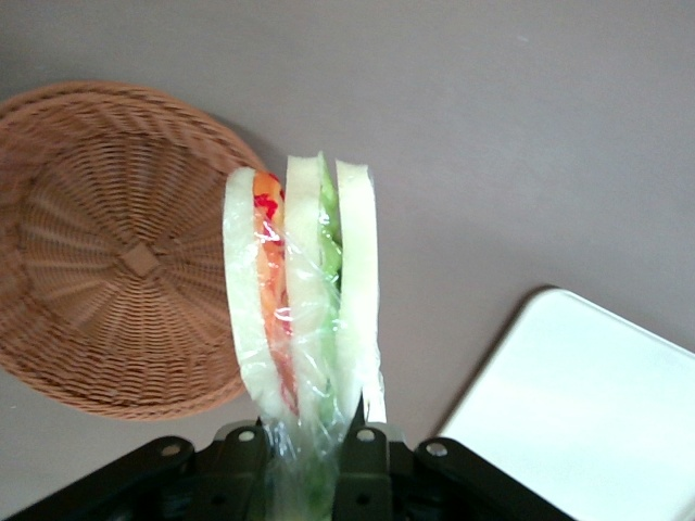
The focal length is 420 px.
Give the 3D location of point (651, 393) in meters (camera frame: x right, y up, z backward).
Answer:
(0.350, -0.148, -0.487)

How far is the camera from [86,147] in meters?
0.351

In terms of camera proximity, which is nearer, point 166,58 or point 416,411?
point 166,58

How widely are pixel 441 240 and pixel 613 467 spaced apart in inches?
14.93

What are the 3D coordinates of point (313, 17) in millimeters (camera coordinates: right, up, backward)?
(-30, 204, -343)

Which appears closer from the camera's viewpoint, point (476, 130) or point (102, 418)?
point (476, 130)

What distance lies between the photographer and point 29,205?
363mm

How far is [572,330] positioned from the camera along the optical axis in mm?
451

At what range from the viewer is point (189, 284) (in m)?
0.391

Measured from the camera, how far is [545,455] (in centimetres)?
50.7

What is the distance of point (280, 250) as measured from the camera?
0.133m

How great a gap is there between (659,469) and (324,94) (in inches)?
23.53

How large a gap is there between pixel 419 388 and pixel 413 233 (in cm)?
17.7

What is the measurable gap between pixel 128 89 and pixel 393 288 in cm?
28.1

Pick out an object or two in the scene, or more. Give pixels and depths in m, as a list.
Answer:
- sandwich (304, 304): 0.127 m
- tray (586, 413): 0.490 m
- reddish-brown wicker basket (110, 250): 0.375 m

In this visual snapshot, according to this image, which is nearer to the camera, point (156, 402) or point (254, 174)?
point (254, 174)

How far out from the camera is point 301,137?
1.221ft

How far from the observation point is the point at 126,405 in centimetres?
39.0
